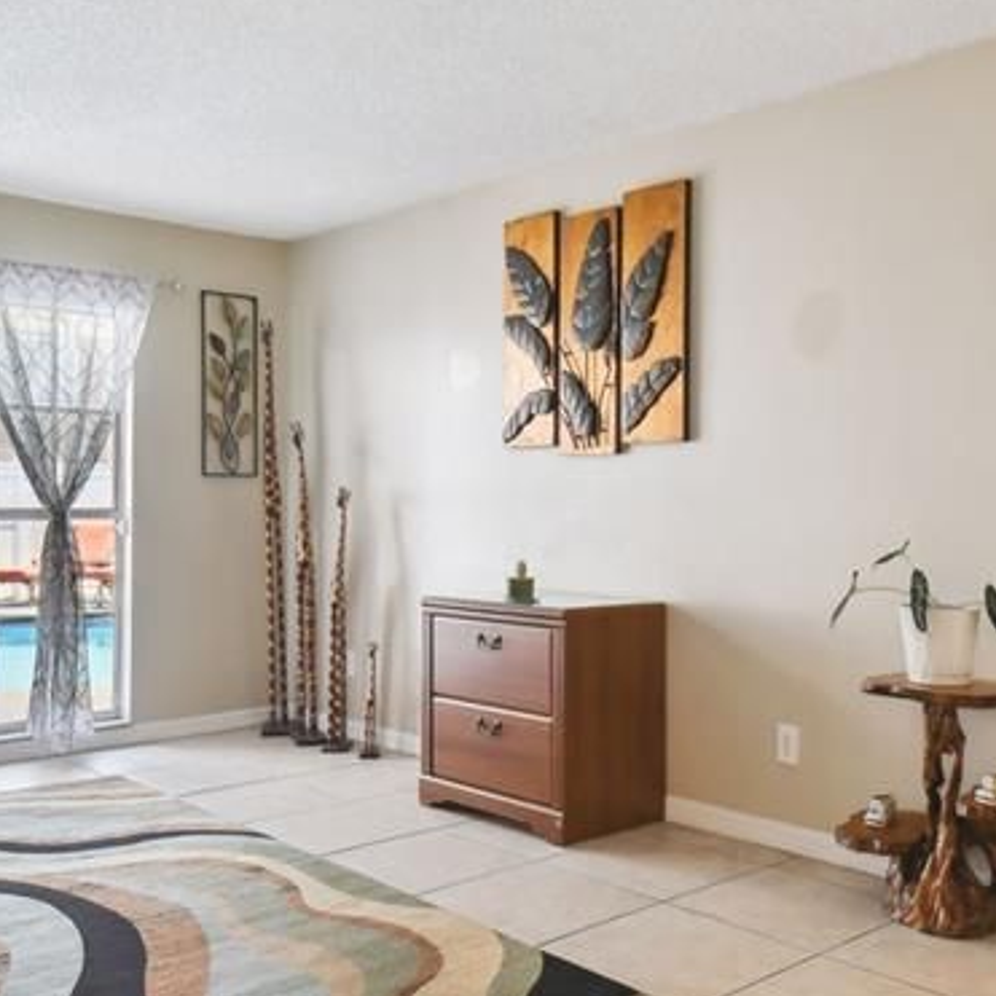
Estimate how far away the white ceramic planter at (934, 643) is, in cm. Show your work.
Edges: (900, 642), (977, 642)
Physical span ≈ 20.0 cm
Span in pixels = 977 - 900 = 77 px
Focal length ≈ 1190 px
Depth = focal length × physical span / span in pixels = 1190 × 20.0 / 77 = 309.1 cm
